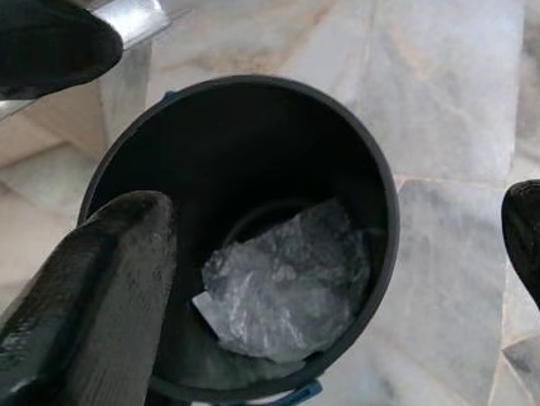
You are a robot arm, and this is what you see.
> How far is the point at x=137, y=135 to the point at x=107, y=255? Give it in centimeters. Reply in plain English.
The vector from the point at x=137, y=135 to the point at x=107, y=255 has a length of 42.9 centimeters.
> distance camera the point at x=115, y=57
Give it in centimeters. Reply in plain English.
The estimated depth of the point at x=115, y=57 from the camera is 16.6 centimeters.
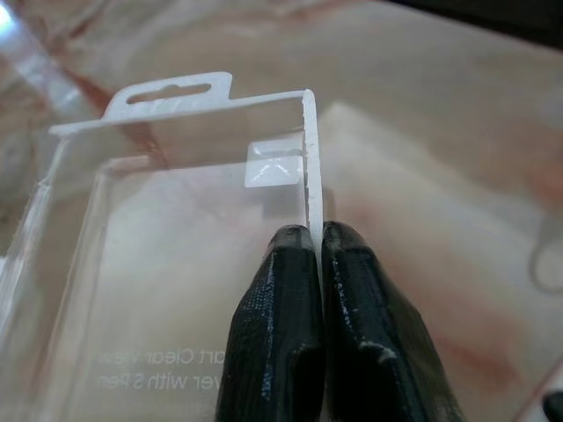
> How far is the point at x=88, y=95 to the point at x=527, y=361? Give it in centimeters. Reply in plain English.
The vector from the point at x=88, y=95 to the point at x=527, y=361 has a length of 22.2 centimeters.
> distance camera the point at x=374, y=76
Give it in centimeters. Reply in plain English.
The estimated depth of the point at x=374, y=76 from the camera is 14.7 centimeters.
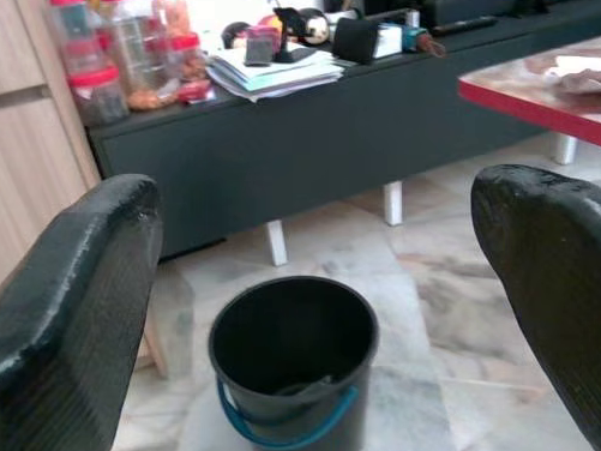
> How far is the point at x=454, y=330 to the point at x=383, y=40? Give it in centimeters. Reply in plain English.
The vector from the point at x=454, y=330 to the point at x=383, y=40 has a length of 70.6 centimeters.
> distance camera the point at x=454, y=330
Give it in centimeters. Reply in plain English.
The estimated depth of the point at x=454, y=330 from the camera is 115.6 centimeters.
